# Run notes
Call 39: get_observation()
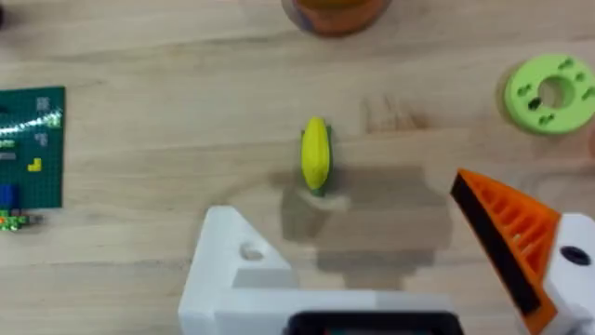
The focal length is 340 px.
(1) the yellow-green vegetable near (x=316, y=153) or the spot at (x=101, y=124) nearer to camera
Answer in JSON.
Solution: {"estimate": "yellow-green vegetable near (x=316, y=153)"}
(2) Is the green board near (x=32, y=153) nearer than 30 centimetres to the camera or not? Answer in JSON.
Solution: {"estimate": false}
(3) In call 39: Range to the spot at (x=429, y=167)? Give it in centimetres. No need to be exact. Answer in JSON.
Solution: {"estimate_cm": 39}
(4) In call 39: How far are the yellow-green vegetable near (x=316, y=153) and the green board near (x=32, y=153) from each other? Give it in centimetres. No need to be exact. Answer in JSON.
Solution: {"estimate_cm": 38}
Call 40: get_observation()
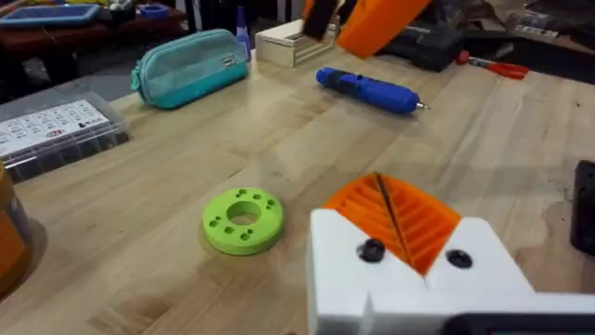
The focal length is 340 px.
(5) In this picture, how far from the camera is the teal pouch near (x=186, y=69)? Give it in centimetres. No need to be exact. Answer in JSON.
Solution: {"estimate_cm": 61}
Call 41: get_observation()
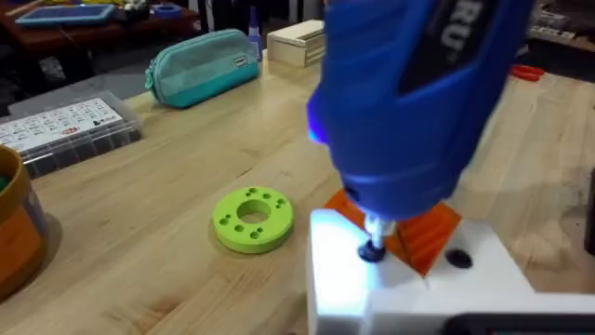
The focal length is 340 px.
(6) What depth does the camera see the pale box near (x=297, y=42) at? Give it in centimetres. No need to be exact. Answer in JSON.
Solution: {"estimate_cm": 76}
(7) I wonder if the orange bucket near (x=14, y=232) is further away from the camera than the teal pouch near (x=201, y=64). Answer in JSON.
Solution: {"estimate": false}
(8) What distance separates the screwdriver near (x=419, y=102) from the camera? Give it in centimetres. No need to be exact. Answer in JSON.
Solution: {"estimate_cm": 9}
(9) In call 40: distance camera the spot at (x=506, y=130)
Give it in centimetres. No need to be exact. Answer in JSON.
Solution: {"estimate_cm": 58}
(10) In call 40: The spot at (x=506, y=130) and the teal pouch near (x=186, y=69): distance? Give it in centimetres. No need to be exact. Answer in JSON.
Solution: {"estimate_cm": 57}
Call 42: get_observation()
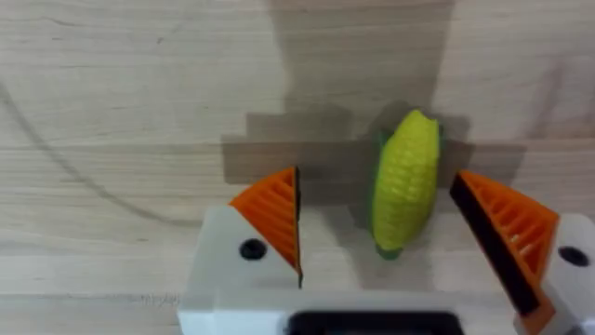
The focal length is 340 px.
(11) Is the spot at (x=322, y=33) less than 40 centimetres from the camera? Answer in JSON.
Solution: {"estimate": true}
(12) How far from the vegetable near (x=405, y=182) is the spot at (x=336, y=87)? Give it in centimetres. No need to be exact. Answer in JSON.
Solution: {"estimate_cm": 6}
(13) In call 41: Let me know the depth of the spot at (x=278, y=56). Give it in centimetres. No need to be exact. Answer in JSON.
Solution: {"estimate_cm": 81}
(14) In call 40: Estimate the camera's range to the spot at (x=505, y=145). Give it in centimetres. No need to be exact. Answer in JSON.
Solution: {"estimate_cm": 54}
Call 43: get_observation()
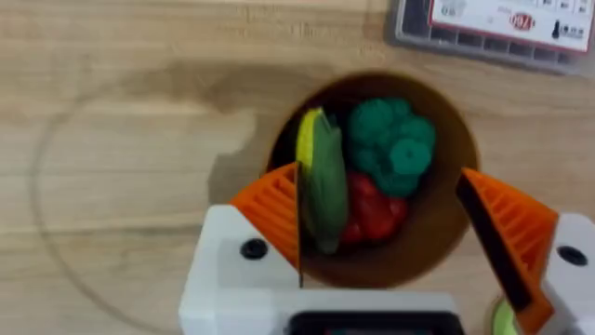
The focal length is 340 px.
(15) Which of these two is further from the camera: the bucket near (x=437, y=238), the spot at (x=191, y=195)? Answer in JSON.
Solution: {"estimate": "spot at (x=191, y=195)"}
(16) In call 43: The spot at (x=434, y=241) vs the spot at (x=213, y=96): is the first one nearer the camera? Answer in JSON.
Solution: {"estimate": true}
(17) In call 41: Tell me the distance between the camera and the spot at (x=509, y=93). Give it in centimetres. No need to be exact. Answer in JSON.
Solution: {"estimate_cm": 70}
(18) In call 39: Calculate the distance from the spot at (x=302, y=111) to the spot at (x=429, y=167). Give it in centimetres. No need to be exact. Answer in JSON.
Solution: {"estimate_cm": 16}
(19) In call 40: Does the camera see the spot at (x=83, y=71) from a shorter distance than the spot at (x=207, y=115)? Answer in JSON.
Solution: {"estimate": false}
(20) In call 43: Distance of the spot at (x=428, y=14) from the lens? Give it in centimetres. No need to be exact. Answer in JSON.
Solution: {"estimate_cm": 27}
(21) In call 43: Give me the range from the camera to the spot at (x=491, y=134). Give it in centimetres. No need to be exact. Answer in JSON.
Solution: {"estimate_cm": 33}
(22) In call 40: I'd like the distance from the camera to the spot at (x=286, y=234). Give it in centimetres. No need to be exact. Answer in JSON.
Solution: {"estimate_cm": 38}
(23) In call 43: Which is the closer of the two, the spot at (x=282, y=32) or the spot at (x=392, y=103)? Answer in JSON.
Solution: {"estimate": "spot at (x=392, y=103)"}
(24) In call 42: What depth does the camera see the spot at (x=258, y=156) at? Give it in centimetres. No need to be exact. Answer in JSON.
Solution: {"estimate_cm": 20}
